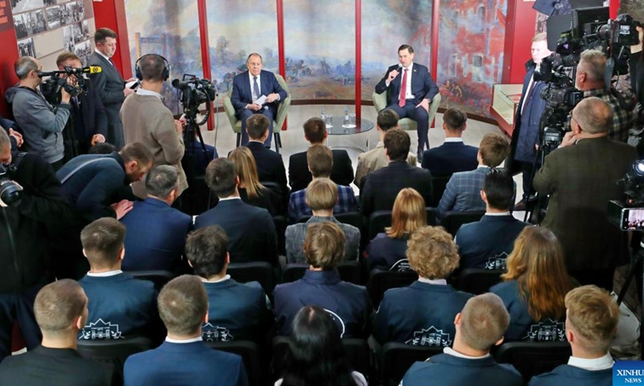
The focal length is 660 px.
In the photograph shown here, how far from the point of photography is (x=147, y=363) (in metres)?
2.37

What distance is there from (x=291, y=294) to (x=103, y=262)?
2.78 feet

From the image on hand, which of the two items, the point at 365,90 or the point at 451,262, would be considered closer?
the point at 451,262

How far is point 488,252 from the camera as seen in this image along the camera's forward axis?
141 inches

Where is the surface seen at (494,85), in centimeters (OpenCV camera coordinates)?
(230, -143, 885)

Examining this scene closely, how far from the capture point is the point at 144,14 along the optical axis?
905 cm

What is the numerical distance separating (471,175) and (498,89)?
15.5 feet

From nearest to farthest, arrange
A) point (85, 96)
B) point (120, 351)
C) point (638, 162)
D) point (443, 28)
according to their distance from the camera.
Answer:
point (120, 351), point (638, 162), point (85, 96), point (443, 28)

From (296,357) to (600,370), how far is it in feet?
3.50

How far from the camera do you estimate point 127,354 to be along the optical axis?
2.77 metres

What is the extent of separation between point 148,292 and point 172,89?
23.4 feet

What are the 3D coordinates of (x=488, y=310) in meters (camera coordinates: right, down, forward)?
(0.58, 0.41, 2.31)

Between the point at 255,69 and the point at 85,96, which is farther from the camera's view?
the point at 255,69

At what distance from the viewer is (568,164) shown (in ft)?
12.4

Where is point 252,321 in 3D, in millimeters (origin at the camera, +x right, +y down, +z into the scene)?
(-315, 584, 3015)

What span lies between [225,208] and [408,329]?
140 cm

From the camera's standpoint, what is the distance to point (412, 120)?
25.5ft

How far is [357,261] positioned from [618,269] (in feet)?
7.16

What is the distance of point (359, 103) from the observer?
8.96 m

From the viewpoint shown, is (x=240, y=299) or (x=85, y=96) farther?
(x=85, y=96)

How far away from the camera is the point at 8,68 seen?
18.5 feet

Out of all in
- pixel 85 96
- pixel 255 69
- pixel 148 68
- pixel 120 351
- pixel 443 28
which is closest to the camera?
pixel 120 351

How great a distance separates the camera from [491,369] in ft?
7.56
